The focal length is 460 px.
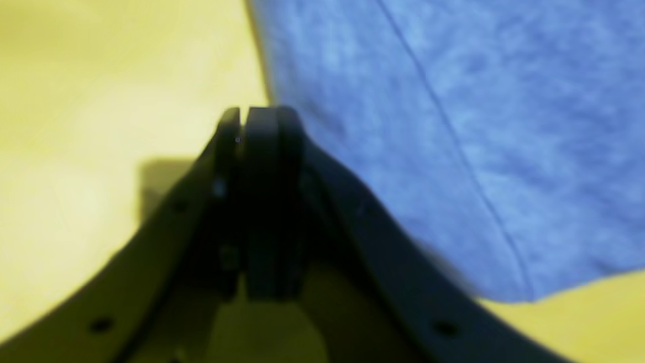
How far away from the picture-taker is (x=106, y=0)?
0.405 ft

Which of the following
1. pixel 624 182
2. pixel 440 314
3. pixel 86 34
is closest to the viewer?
pixel 440 314

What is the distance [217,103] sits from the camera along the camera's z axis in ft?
0.45

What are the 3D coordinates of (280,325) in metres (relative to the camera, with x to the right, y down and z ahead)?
(-0.015, 0.048, 0.156)

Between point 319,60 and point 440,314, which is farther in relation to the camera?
point 319,60

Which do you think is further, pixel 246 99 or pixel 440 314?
pixel 246 99

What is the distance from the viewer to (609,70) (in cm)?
16.2

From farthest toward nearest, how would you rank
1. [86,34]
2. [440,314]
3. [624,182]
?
[624,182] > [86,34] > [440,314]

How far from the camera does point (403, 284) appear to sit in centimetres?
6.9

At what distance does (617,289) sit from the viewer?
0.19m

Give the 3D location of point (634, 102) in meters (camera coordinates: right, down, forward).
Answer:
(0.103, -0.027, 0.166)

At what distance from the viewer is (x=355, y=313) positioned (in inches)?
3.03

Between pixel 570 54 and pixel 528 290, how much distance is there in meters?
0.08

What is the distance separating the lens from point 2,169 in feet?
0.41

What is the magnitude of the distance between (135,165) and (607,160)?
156mm

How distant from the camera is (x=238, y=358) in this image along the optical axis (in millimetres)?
155

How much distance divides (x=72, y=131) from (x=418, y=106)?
0.11 m

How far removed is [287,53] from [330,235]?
0.07m

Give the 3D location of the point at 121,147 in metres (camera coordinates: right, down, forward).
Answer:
(-0.061, -0.010, 0.133)

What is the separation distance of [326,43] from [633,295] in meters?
0.15

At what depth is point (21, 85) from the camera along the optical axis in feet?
0.40

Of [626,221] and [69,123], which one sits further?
[626,221]

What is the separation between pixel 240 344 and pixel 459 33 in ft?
0.40
